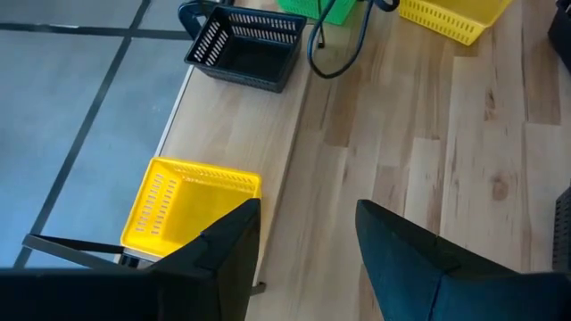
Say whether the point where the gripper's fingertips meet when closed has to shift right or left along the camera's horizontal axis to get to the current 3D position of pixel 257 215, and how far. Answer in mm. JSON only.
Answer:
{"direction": "left", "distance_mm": 20}

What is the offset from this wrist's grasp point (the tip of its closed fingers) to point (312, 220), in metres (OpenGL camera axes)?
(0.025, -0.061, -0.294)

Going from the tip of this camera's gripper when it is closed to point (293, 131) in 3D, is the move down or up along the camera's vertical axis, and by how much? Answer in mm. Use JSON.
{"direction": "up", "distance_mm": 64}

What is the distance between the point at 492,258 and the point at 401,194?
12.6 centimetres

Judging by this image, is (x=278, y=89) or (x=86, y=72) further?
(x=86, y=72)

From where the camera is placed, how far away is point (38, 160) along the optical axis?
67.19 inches

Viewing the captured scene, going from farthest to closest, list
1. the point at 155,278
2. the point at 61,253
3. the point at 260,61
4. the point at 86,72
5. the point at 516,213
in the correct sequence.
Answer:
the point at 86,72, the point at 260,61, the point at 516,213, the point at 61,253, the point at 155,278

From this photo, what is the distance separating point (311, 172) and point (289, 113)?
0.09 metres

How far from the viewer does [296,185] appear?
1.396 feet

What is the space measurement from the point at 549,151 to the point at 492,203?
0.10 m

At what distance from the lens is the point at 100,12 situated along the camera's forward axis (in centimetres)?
204.6

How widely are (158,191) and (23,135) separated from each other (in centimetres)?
207.1

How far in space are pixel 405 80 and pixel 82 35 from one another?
7.795 ft

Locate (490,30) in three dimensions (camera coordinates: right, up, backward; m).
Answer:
(0.315, 0.206, -0.444)

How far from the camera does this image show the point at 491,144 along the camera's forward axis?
38.8cm

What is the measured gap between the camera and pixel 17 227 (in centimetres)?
157.5

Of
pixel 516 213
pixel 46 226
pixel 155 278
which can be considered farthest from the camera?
pixel 46 226

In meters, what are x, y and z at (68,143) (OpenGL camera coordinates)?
(-1.305, 0.120, -1.701)

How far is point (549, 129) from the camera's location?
1.243ft

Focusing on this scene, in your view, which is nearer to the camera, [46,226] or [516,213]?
[516,213]

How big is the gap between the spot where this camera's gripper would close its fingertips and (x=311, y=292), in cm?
30.6

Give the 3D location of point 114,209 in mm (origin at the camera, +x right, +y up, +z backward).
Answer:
(-897, -238, -1488)

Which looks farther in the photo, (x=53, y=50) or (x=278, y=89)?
(x=53, y=50)

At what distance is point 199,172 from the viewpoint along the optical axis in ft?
1.25

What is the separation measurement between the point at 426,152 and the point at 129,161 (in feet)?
5.14

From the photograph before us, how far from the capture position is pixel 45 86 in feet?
6.25

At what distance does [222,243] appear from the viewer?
0.229 ft
